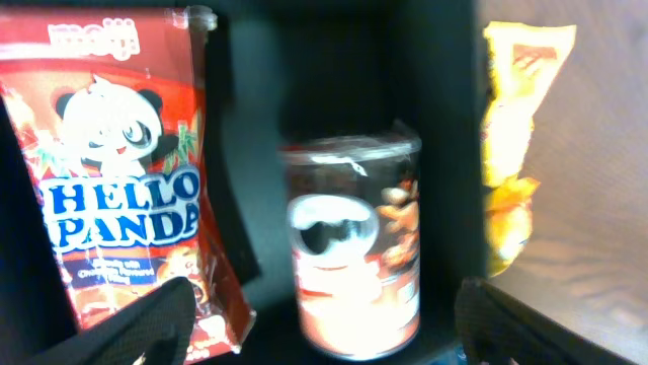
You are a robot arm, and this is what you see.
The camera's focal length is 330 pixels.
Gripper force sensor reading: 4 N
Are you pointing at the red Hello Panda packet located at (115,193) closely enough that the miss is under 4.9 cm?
no
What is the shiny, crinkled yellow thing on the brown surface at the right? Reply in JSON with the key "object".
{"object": "yellow wrapper or packet"}
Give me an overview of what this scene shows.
A dark container holds a red snack packet with a cartoon panda on it and a blurry, dark and reddish package. To the right, outside the container, there is a crinkled yellow wrapper on a brown surface. Dark, blurry gripper tips can be seen at the bottom of the view.
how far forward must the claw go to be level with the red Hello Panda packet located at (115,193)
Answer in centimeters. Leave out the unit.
3.3
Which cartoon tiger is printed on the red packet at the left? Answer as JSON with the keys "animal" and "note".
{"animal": "panda", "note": "The cartoon on the red packet is a panda, not a tiger."}
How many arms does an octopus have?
Eight arms
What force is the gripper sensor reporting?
4 N
